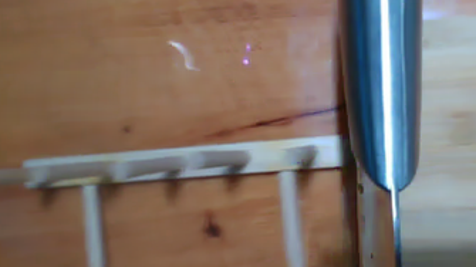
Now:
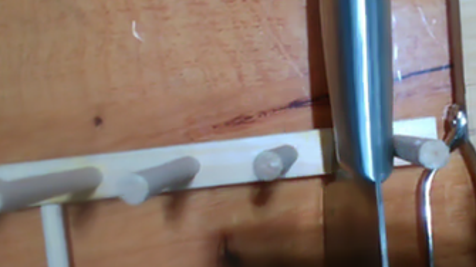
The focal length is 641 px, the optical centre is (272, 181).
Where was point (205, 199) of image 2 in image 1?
[195, 186]
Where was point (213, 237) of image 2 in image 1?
[200, 213]
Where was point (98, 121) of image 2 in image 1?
[127, 130]
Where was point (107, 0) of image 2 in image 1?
[136, 48]
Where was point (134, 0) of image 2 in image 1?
[153, 48]
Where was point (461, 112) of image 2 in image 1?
hidden
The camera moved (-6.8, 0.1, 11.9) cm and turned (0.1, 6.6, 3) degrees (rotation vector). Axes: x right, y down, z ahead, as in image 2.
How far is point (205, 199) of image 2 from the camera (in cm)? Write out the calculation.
In image 1: (195, 186)
Lens distortion: small
Without the rotation = (195, 186) rotated by (-0.1, -6.6, -3) degrees = (119, 193)
Disparity in x = 119 − 205 = -86 px
Pixels from centre = 119 − 272 = -153 px
Depth = (focal length × move right − pixels from centre × move ahead) ÷ disparity = (641 × (-6.8) − (-153) × 11.9) ÷ (-86) = (-4358.8 − (-1820.7)) ÷ (-86) = -2538.1 ÷ (-86) = 29.5 cm
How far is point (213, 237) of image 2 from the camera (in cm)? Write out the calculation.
In image 1: (200, 213)
Lens distortion: small
Without the rotation = (200, 213) rotated by (-0.1, -6.6, -3) degrees = (126, 221)
Disparity in x = 126 − 213 = -87 px
Pixels from centre = 126 − 272 = -146 px
Depth = (focal length × move right − pixels from centre × move ahead) ÷ disparity = (641 × (-6.8) − (-146) × 11.9) ÷ (-87) = (-4358.8 − (-1737.4)) ÷ (-87) = -2621.4 ÷ (-87) = 30.1 cm
